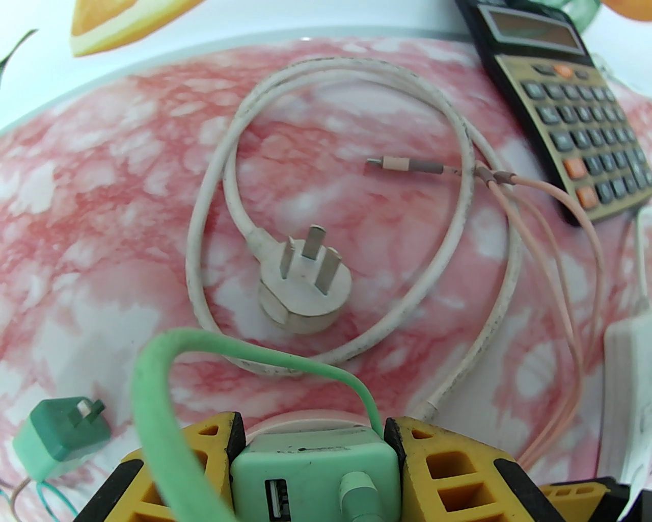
Between the white three-pin plug at (304, 289) and the calculator at (533, 53), the end-of-arm tool is nearest to the white three-pin plug.
The left/right displacement of the green plug at (62, 432) relative to the tool tip is 10.1 centimetres to the left.
The green plug at (62, 432) sits 9.7 centimetres from the camera.
